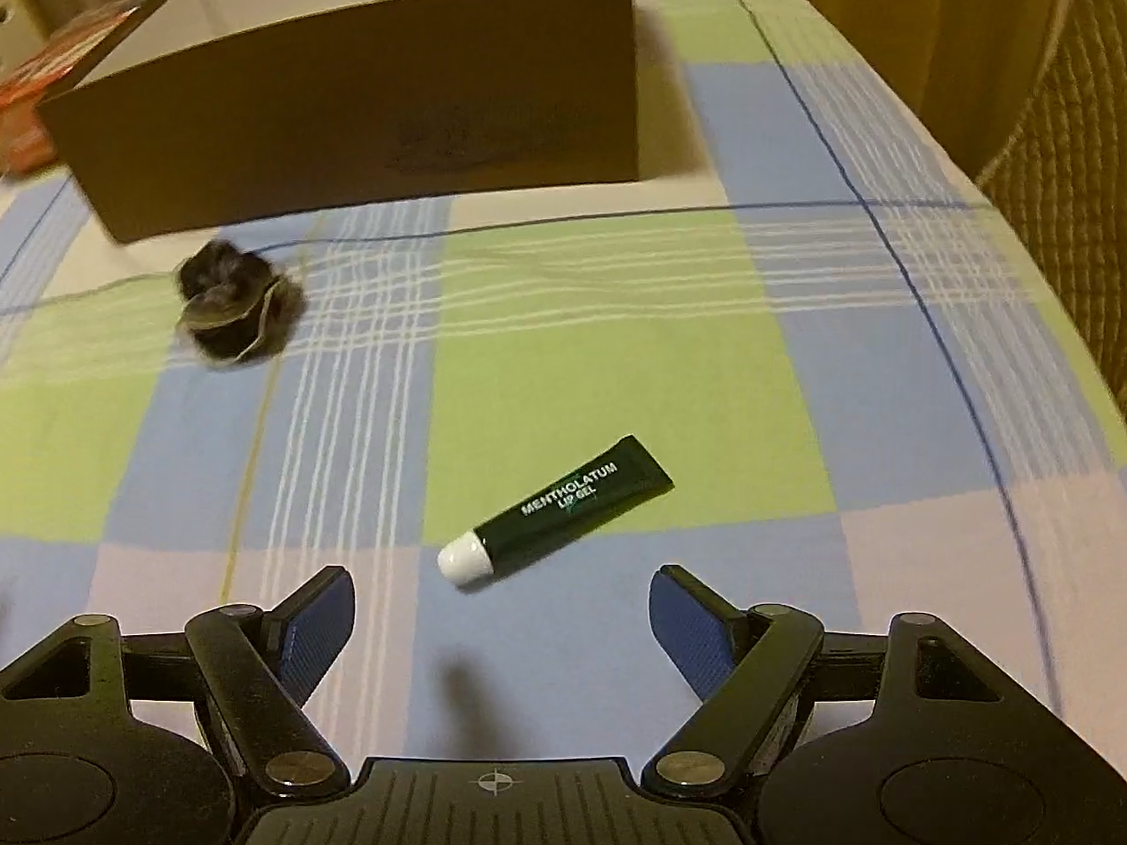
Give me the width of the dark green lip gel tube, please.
2.1 centimetres.
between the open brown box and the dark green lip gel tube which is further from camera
The open brown box.
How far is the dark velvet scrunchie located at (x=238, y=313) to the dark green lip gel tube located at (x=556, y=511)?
16.7 centimetres.
